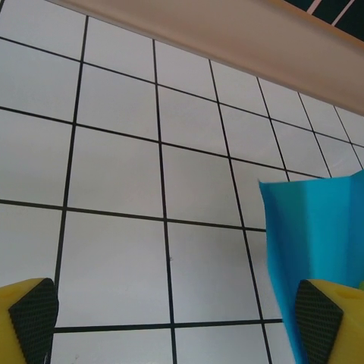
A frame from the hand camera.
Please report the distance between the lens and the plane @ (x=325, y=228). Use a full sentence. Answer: The plane @ (x=325, y=228) appears at a camera distance of 20.9 centimetres.
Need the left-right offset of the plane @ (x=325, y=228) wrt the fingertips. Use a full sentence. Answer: Lining my fingers up with the plane @ (x=325, y=228) takes a sideways move of 10.6 centimetres right.
